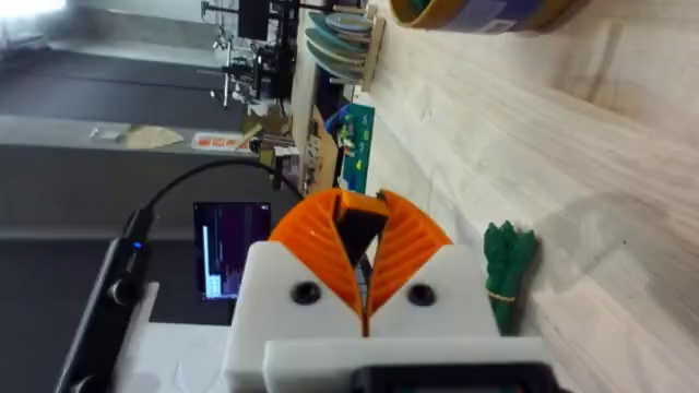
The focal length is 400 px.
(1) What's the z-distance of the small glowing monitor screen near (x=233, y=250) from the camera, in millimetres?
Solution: 2188 mm
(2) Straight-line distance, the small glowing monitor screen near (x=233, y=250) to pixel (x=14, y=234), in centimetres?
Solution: 242.2 cm
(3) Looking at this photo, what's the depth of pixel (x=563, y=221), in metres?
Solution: 0.266 m
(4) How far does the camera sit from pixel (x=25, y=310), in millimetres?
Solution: 2710 mm
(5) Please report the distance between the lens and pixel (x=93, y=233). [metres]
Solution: 3.454 m
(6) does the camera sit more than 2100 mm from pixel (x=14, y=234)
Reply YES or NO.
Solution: YES
